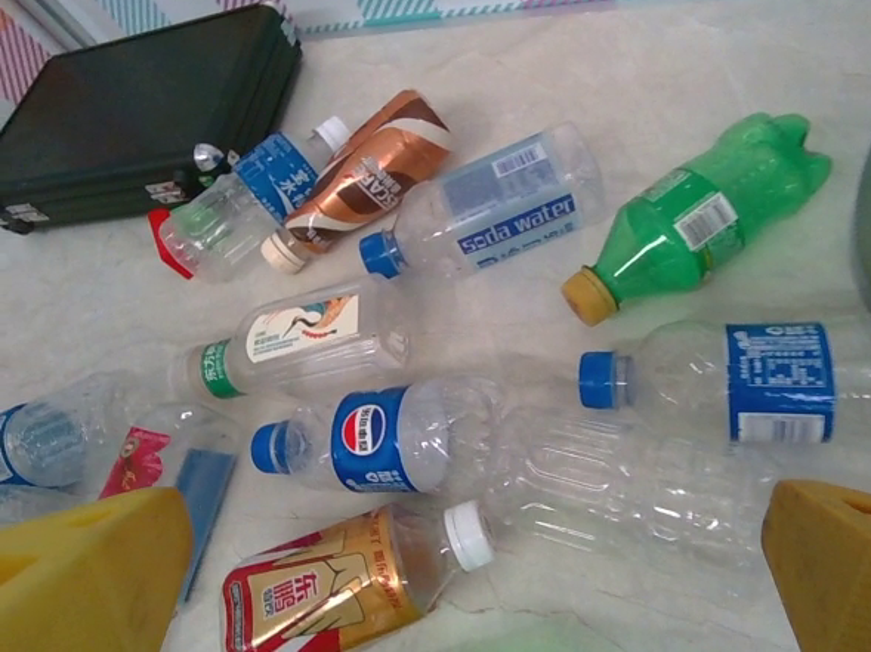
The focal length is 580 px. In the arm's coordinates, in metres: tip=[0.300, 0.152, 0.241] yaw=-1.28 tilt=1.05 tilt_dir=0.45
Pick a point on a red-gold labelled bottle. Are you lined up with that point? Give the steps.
Red-gold labelled bottle: at (333, 586)
Where the gripper would land if lowered vertically: (605, 618)
Error right in the picture ~ -0.116 m
Error up in the picture ~ 0.012 m
Picture right, in the arm's axes = (cos(yaw), sin(yaw)) = (cos(-1.28), sin(-1.28)) = (0.287, -0.958)
Picture up, in the arm's axes = (-sin(yaw), cos(yaw)) = (0.958, 0.287)
Move = error right * picture right + error up * picture up = -0.116 * (0.287, -0.958) + 0.012 * (0.958, 0.287) = (-0.022, 0.115) m
Goal = tip + move = (0.300, 0.152) + (-0.022, 0.115) = (0.278, 0.267) m
Length of the move = sqrt((-0.022)**2 + 0.115**2) = 0.117 m
Lined up (within 0.02 m)? 0.117 >= 0.02, so no
